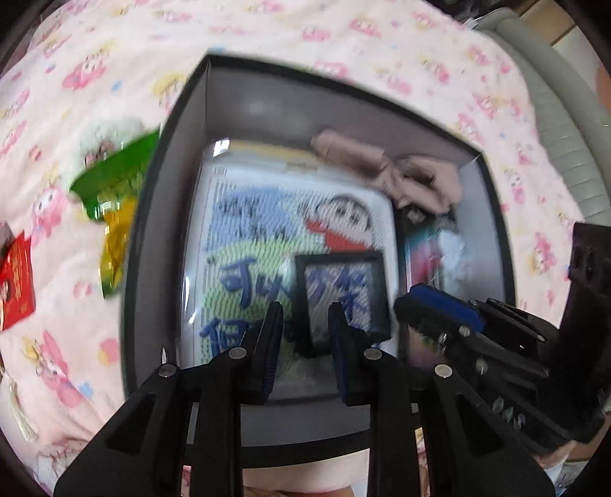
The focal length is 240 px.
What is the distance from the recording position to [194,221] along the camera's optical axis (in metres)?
0.149

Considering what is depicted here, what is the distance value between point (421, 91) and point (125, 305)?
55.5 cm

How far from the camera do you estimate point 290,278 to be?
16.2cm

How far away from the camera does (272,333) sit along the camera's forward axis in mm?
97

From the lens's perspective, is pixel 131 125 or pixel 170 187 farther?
pixel 131 125

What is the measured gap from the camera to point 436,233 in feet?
0.687

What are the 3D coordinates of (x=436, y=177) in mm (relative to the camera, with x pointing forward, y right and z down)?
(198, 131, -71)

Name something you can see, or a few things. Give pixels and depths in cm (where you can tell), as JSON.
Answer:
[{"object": "pink printed bed cover", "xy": [291, 27]}, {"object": "open black box", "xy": [167, 159], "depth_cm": 10.3}]

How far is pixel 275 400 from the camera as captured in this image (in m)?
0.139

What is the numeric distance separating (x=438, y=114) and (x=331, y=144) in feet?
1.117

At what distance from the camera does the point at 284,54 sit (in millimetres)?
263

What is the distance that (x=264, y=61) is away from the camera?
0.405 ft

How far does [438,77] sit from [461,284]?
51.6 centimetres

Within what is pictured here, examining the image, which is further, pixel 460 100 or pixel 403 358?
pixel 460 100

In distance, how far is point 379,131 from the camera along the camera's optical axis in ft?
0.625

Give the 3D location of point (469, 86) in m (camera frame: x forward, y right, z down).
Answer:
(0.384, 0.433, -0.427)

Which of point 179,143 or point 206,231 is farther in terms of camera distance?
point 206,231

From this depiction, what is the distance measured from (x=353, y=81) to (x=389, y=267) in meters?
0.304
